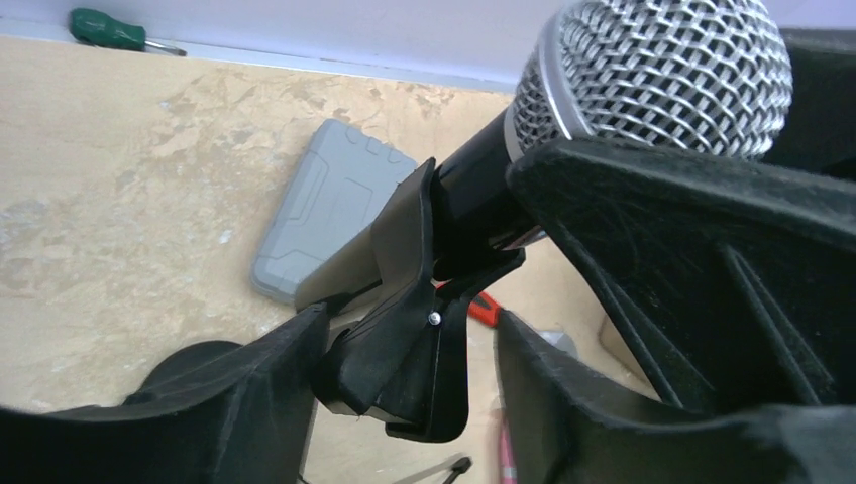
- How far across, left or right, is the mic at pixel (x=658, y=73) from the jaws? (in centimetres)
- Roughly 4.8 centimetres right for the mic at pixel (x=658, y=73).
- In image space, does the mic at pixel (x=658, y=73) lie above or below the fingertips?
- The mic at pixel (x=658, y=73) appears above the fingertips in the shot.
